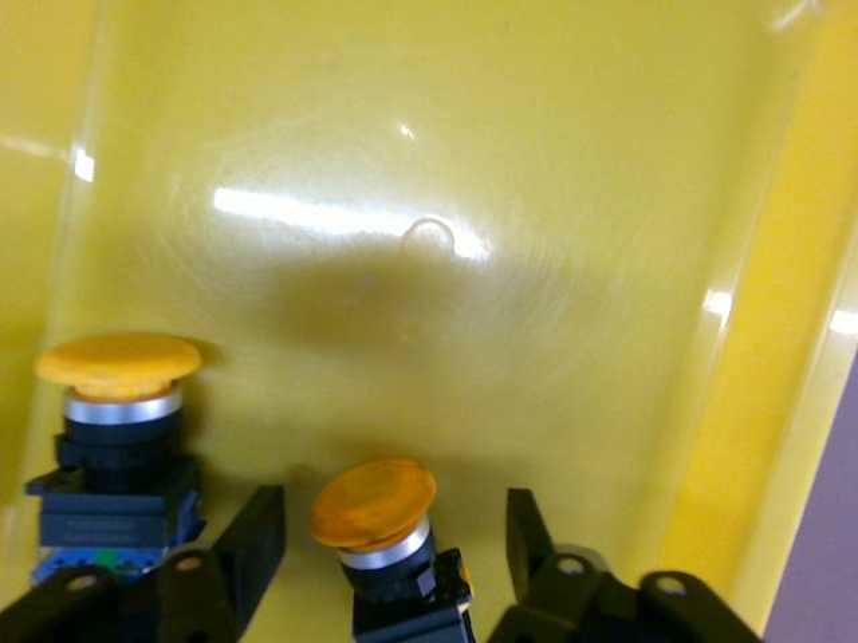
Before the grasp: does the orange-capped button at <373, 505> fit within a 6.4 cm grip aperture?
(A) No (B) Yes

(B) Yes

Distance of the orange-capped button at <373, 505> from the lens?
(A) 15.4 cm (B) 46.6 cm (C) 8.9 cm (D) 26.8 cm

(A) 15.4 cm

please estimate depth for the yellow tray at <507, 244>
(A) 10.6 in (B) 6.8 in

(B) 6.8 in

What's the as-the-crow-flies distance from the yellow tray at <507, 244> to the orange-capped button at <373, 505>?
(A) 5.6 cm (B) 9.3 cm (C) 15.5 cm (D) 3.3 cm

(B) 9.3 cm

